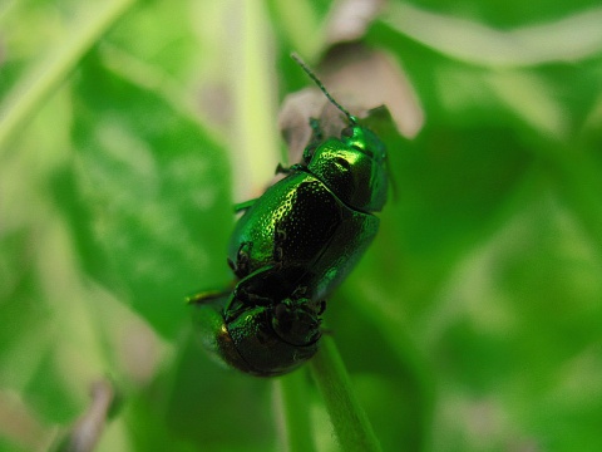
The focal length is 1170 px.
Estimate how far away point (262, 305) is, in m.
0.053
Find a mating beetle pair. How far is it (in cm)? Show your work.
Pixel: (297, 250)
Edge pixels: (232, 365), (363, 127)
Apparent size = √((363 - 232)² + (365 - 127)²) = 272 px
True size ≈ 1.3 cm
Depth = focal length × true size / apparent size = 1170 × 1.3 / 272 = 5.6 cm
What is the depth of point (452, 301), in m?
0.062
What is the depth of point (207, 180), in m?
0.062
